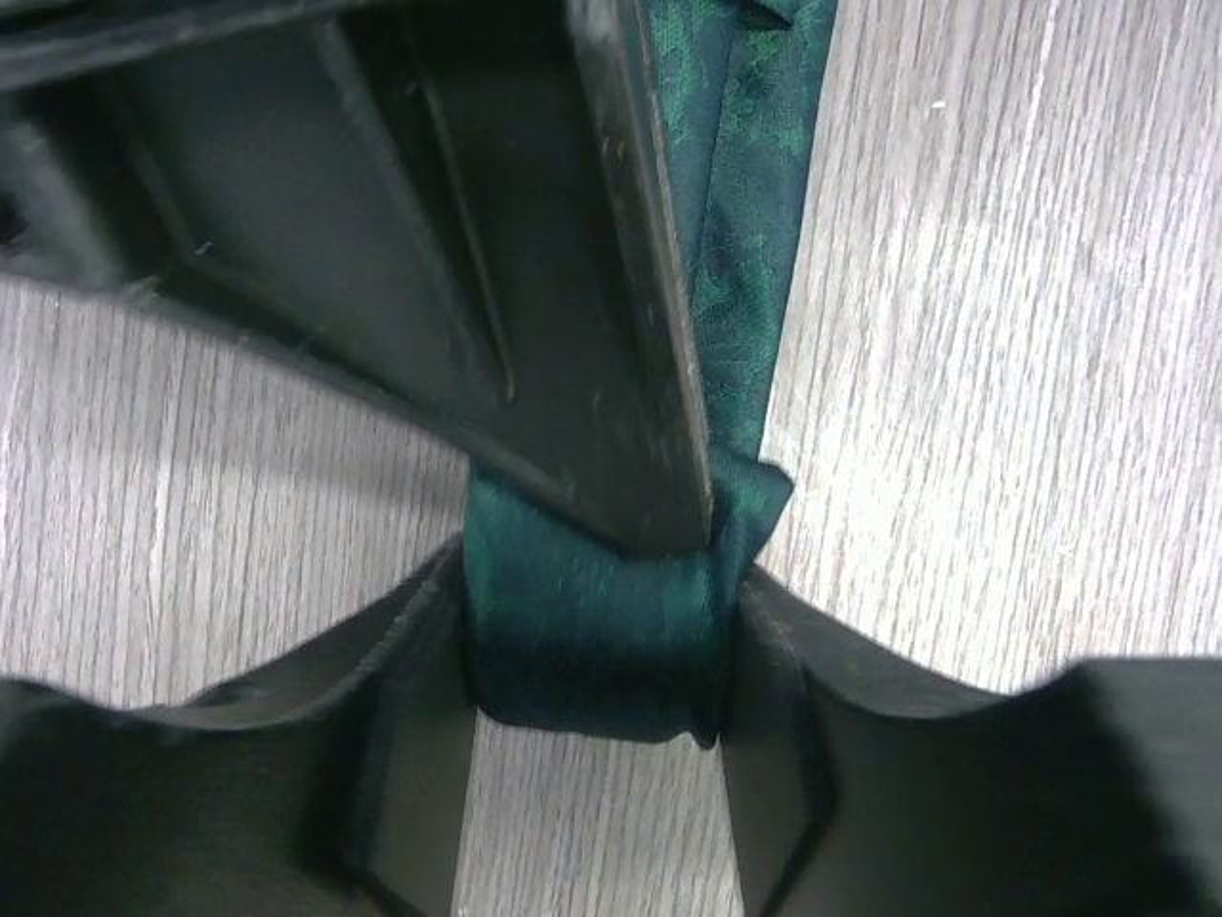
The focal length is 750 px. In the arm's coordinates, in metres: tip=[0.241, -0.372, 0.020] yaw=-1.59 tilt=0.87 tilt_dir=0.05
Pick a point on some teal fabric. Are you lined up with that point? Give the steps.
Teal fabric: at (592, 640)
Spot straight below the gripper: (596, 554)
Gap right in the image ≈ 0.002 m
Gap up in the image ≈ -0.008 m
Image right, in the arm's axes = (cos(yaw), sin(yaw)) = (cos(-1.59), sin(-1.59)) = (-0.019, -1.000)
Image up, in the arm's axes = (-sin(yaw), cos(yaw)) = (1.000, -0.019)
Move = gap right × image right + gap up × image up = 0.002 × (-0.019, -1.000) + (-0.008) × (1.000, -0.019) = (-0.008, -0.002) m
Target = tip + move = (0.241, -0.372) + (-0.008, -0.002) = (0.233, -0.374) m
Distance to move = √((-0.008)² + (-0.002)²) = 0.008 m
Lined up (within 0.02 m)? 0.008 < 0.02, so yes
